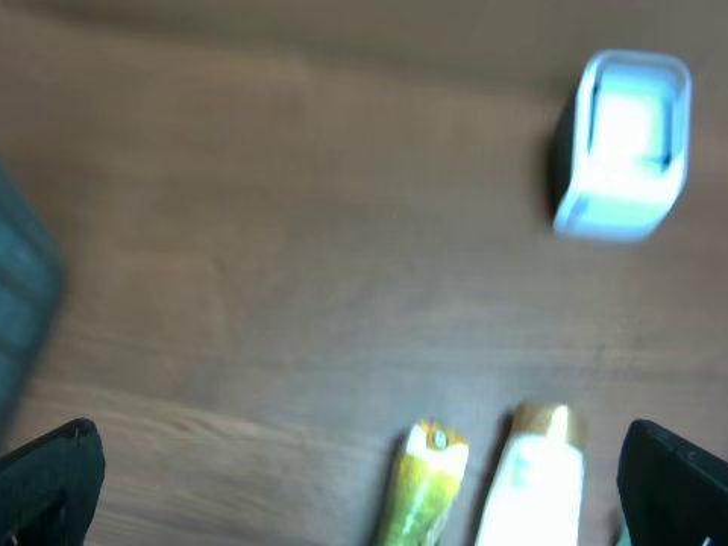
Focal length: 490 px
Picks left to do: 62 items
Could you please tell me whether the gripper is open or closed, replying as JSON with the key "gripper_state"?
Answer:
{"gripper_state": "open"}
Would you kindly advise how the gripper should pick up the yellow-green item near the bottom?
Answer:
Please grip it gently across its narrow sides, taking care not to bump the item lying beside it.
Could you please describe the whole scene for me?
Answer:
The view looks onto a brown wood-grain surface with a few scattered objects, and the image is rather blurry. A pale, glossy, rounded item sits at the upper right, while a yellow-green tube-like item and a white item with a gold-brown end lie near the bottom. Part of a dark teal object shows at the left edge, and black gripper fingertips appear in both lower corners.
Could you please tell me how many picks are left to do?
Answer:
62 items
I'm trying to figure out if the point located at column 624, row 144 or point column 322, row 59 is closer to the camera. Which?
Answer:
point located at column 624, row 144
